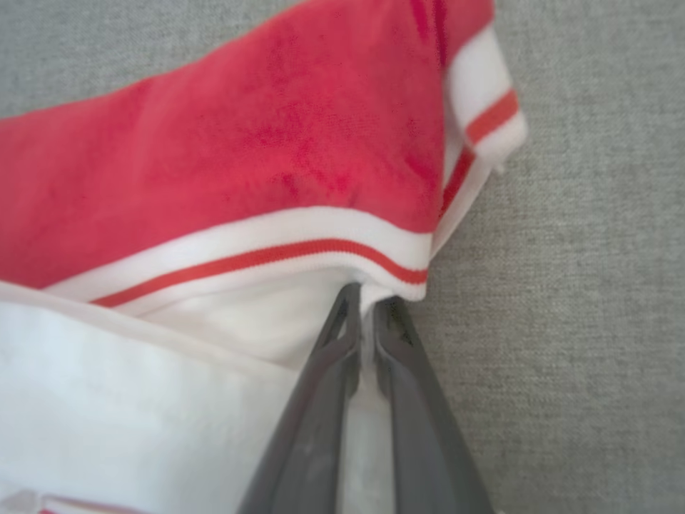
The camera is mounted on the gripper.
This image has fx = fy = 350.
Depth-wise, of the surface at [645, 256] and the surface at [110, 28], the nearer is the surface at [645, 256].
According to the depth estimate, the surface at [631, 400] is 3.0 in from the camera.
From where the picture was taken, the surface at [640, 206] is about 3.2 in away.
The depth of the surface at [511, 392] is 3.4 in.
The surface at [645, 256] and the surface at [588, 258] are 0.5 in apart.
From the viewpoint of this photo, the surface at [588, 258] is 3.3 in away.
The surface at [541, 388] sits 3.3 in from the camera.
